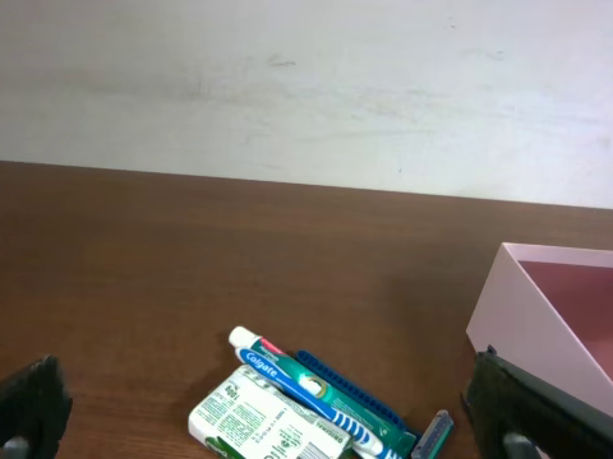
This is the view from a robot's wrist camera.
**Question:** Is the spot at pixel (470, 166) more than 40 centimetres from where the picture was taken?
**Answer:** Yes.

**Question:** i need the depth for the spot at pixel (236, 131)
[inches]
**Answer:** Approximately 23.2 inches.

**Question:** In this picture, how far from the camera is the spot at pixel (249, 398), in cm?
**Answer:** Approximately 25.5 centimetres.

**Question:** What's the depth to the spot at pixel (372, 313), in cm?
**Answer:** Approximately 38.8 centimetres.

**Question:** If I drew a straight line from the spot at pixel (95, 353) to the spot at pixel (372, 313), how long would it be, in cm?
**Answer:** Approximately 23.9 centimetres.

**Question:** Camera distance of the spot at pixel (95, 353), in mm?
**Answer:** Approximately 308 millimetres.

